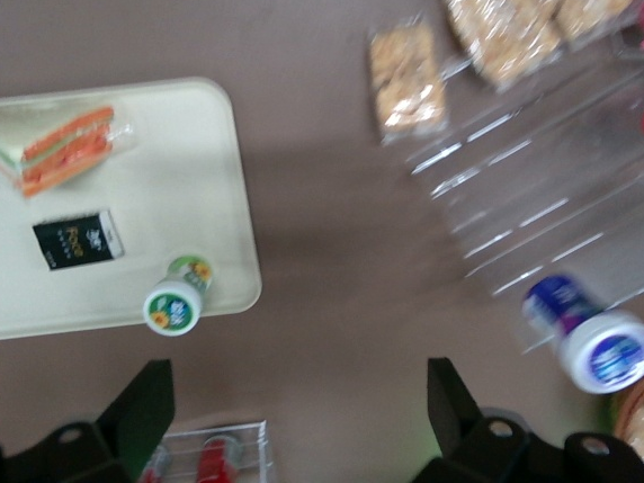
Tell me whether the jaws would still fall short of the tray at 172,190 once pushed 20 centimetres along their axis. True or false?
True
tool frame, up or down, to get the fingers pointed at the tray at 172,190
Up
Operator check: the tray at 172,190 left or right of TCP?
Left
